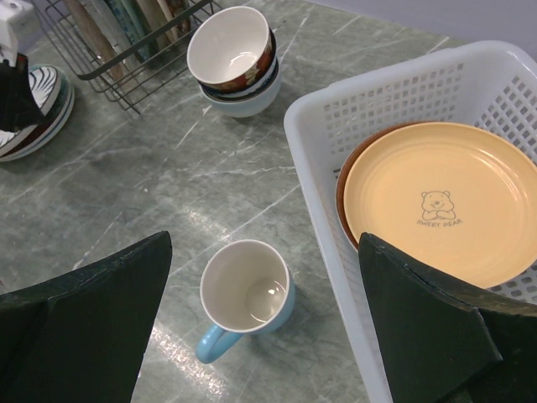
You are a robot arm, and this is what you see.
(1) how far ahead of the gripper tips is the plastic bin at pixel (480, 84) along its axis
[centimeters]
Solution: 26.4 cm
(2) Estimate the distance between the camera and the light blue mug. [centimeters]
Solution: 37.3 cm
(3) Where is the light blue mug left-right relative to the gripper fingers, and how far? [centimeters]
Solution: left by 2.7 cm
